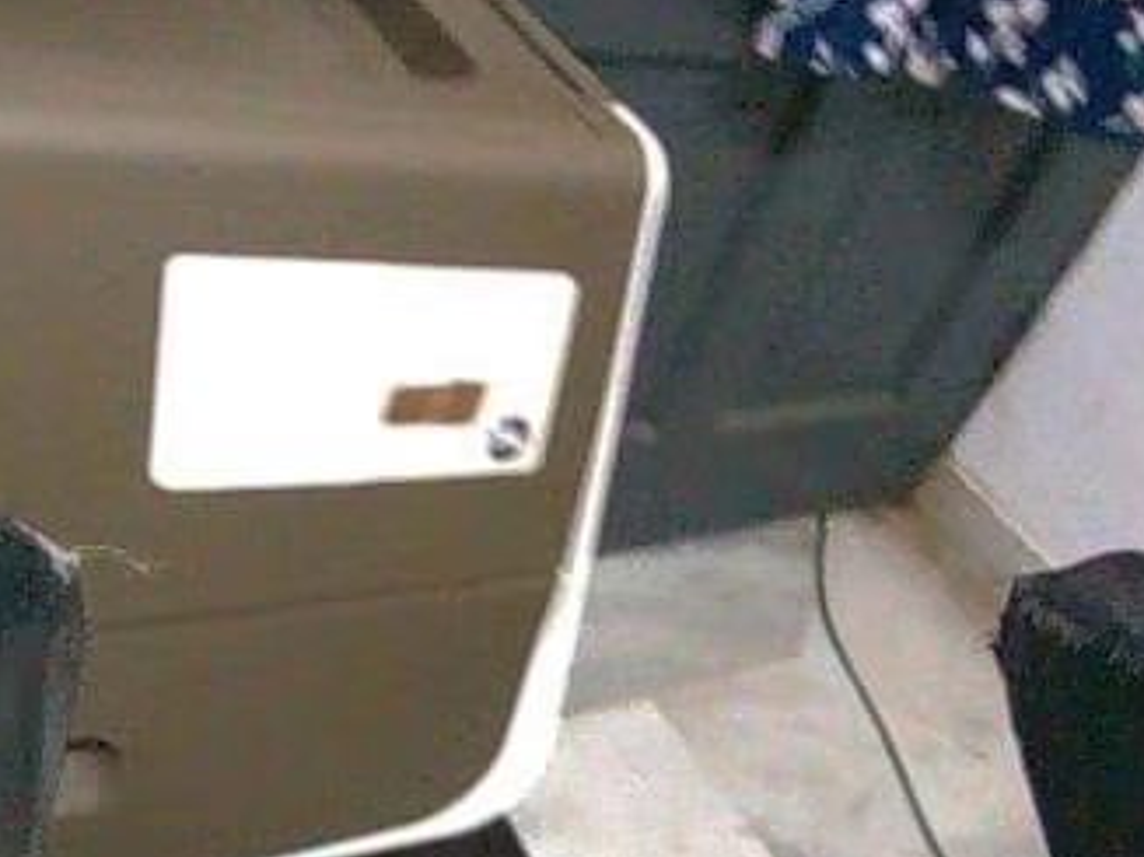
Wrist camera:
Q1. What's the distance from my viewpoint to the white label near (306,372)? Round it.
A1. 12 in.

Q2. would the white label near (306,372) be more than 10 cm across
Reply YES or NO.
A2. NO.

